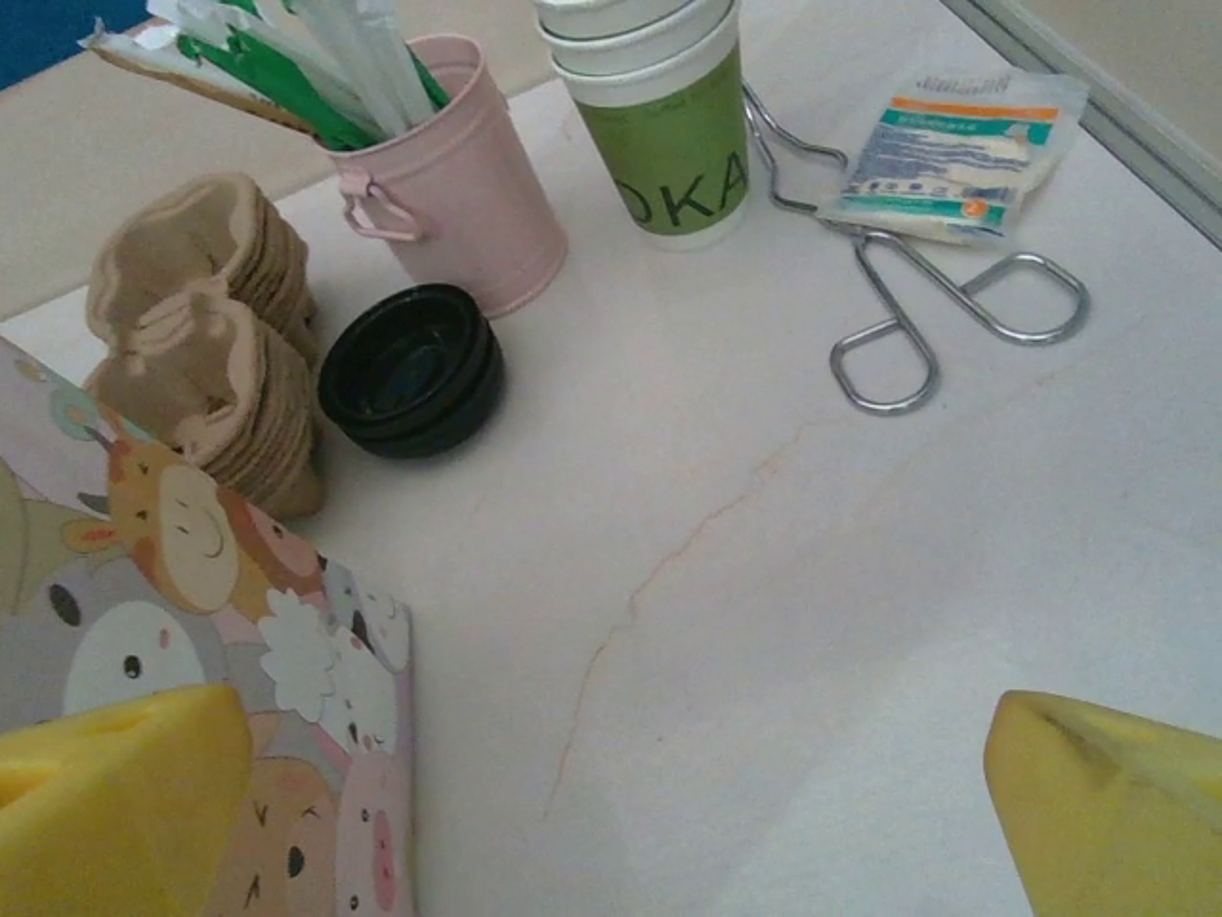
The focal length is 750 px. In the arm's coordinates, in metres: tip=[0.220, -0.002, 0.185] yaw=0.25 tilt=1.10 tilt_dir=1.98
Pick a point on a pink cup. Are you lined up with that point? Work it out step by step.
Pink cup: pixel (468, 191)
Going straight down, the gripper lands at: (784, 876)
Error right in the picture ~ -0.105 m
Error up in the picture ~ 0.284 m
Picture right, in the arm's axes = (cos(yaw), sin(yaw)) = (cos(0.25), sin(0.25)) = (0.969, 0.247)
Picture up, in the arm's axes = (-sin(yaw), cos(yaw)) = (-0.247, 0.969)
Move = error right * picture right + error up * picture up = -0.105 * (0.969, 0.247) + 0.284 * (-0.247, 0.969) = (-0.172, 0.249) m
Target = tip + move = (0.220, -0.002) + (-0.172, 0.249) = (0.048, 0.247) m
Length of the move = sqrt((-0.172)**2 + 0.249**2) = 0.303 m
Lined up (within 0.02 m)? 0.303 >= 0.02, so no
